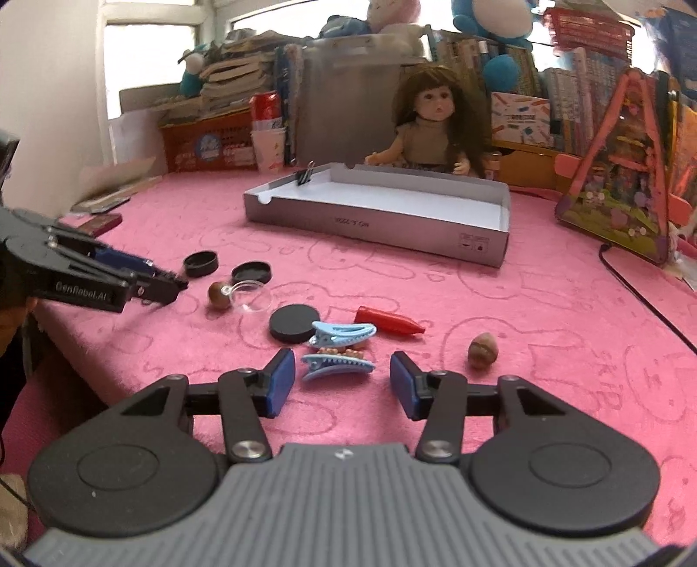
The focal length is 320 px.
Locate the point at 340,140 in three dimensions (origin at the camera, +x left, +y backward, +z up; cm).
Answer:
(1.0, -65.4, 29.6)

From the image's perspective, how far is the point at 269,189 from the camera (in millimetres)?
420

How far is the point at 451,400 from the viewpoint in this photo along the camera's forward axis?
0.260 ft

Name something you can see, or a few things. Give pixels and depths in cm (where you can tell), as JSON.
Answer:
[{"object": "clear lid", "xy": [252, 295]}, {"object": "black disc", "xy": [294, 322], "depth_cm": 20.4}, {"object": "red crayon", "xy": [389, 320], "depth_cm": 20.2}, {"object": "blue hair clip", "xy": [337, 365], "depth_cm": 16.6}, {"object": "binder clip", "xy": [304, 175], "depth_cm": 48.1}]

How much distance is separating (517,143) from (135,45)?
105.4 cm

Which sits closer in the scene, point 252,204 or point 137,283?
point 137,283

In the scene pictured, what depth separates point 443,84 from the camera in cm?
44.6

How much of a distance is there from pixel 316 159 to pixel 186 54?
52.3cm

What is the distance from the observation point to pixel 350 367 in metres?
0.17

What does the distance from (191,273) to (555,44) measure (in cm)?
78.1

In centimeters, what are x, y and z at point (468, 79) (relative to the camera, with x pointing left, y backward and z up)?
(-25.2, -53.9, 40.6)

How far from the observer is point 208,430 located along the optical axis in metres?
0.14

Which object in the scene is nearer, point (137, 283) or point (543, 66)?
point (137, 283)

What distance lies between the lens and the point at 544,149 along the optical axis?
49.1 cm

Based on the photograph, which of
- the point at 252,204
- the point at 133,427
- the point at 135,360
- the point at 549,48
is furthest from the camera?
the point at 549,48

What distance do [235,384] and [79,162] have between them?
87.7 centimetres

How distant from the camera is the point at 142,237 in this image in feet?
1.20

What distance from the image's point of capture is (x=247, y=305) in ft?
0.75
